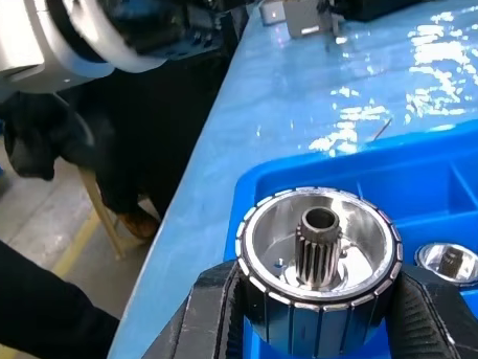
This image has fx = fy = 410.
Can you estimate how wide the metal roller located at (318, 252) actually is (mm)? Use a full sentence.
For the metal roller located at (318, 252), the width is 33 mm.

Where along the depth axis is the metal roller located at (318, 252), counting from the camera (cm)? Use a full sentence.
The metal roller located at (318, 252) appears at a camera distance of 8.3 cm.

